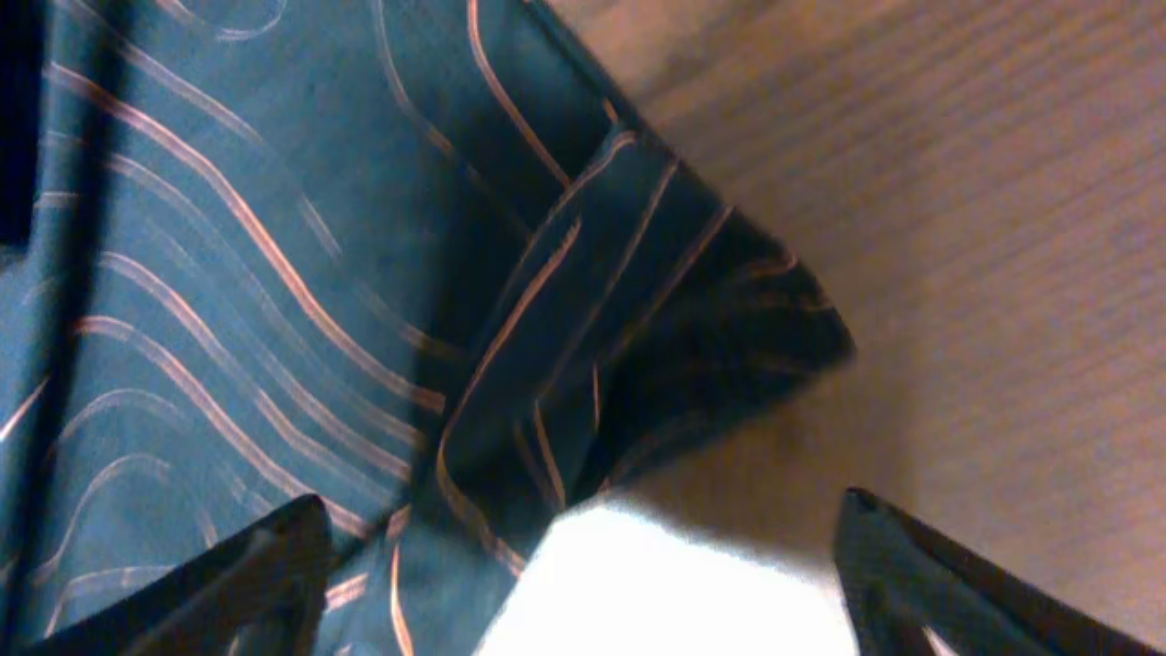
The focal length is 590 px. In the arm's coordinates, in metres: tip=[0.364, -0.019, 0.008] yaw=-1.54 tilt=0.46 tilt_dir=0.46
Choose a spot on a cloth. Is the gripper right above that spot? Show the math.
Cloth: at (439, 294)
Where the gripper would land: (600, 499)
Gap right in the picture ≈ -0.037 m
Gap up in the picture ≈ 0.041 m
Picture right, in the arm's axes = (cos(yaw), sin(yaw)) = (cos(-1.54), sin(-1.54)) = (0.031, -1.000)
Picture up, in the arm's axes = (-sin(yaw), cos(yaw)) = (1.000, 0.031)
Move = gap right × picture right + gap up × picture up = -0.037 × (0.031, -1.000) + 0.041 × (1.000, 0.031) = (0.040, 0.038) m
Target = tip + move = (0.364, -0.019) + (0.040, 0.038) = (0.404, 0.019) m
Length of the move = √(0.040² + 0.038²) = 0.055 m
Lined up (within 0.02 m)? 0.055 ≥ 0.02, so no
